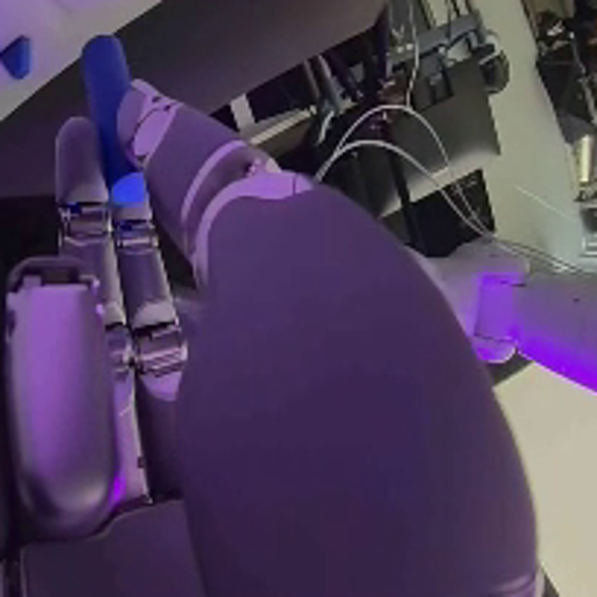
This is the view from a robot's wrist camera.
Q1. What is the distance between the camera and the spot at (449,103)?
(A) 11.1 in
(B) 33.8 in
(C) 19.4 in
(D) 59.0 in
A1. (D)

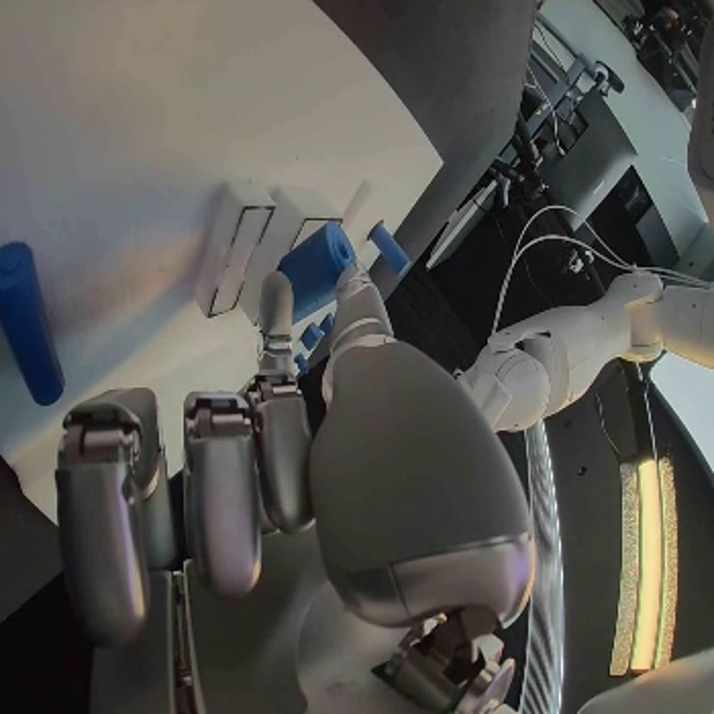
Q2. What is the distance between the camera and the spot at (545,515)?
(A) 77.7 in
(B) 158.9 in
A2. (A)

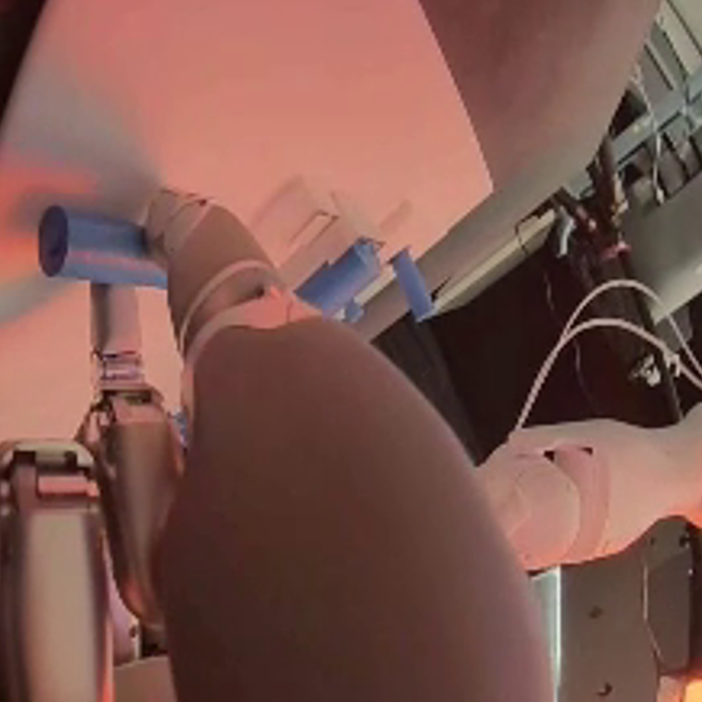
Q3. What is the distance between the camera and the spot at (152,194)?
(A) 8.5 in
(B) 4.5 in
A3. (B)

